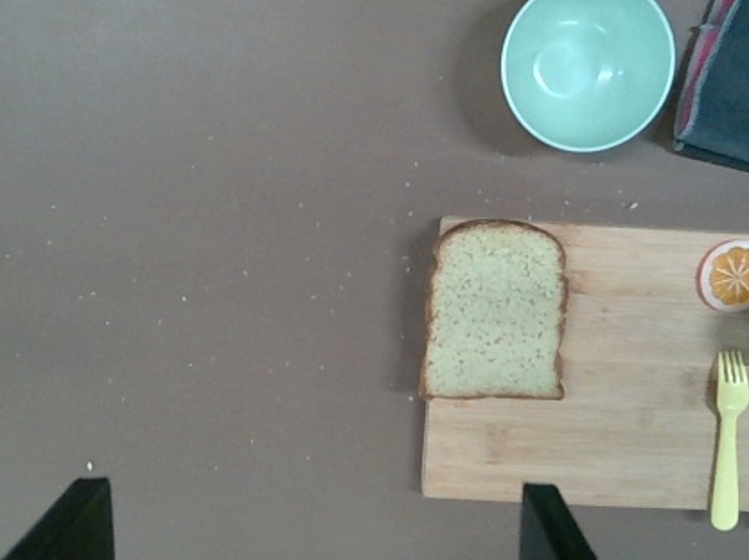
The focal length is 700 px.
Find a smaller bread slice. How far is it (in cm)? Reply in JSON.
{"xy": [498, 288], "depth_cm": 53.0}
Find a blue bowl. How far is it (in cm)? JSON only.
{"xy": [590, 47], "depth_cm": 50.7}
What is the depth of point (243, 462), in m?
0.59
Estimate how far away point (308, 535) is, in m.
0.60
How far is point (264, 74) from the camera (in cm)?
53.0
